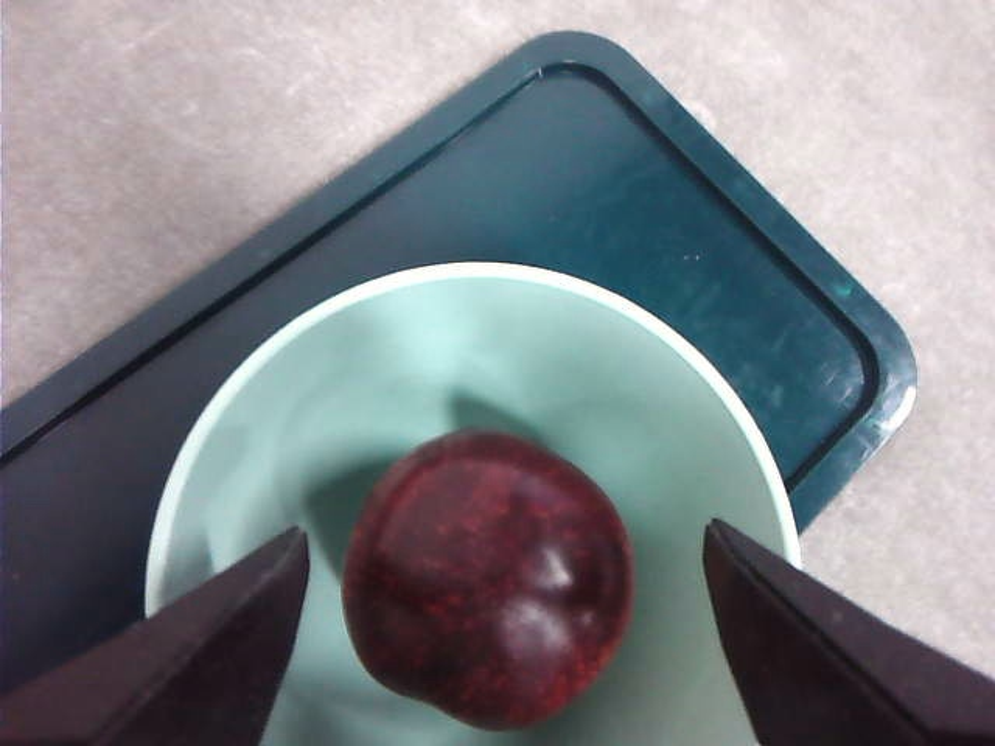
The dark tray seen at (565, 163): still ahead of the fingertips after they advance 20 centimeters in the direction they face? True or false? False
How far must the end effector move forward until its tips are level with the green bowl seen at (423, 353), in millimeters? Approximately 54 millimeters
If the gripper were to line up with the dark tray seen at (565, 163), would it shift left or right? Right
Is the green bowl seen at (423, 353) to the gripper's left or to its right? Left
